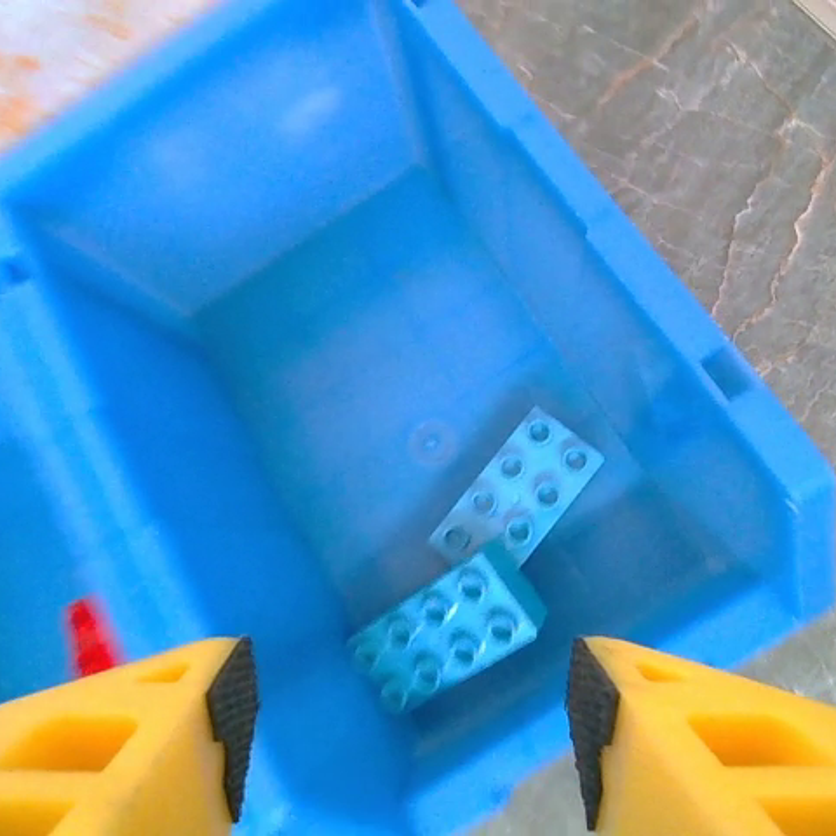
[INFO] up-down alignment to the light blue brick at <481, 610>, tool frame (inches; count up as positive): -3.3
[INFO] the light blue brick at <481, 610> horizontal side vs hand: right
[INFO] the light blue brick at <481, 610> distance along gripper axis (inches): 4.1
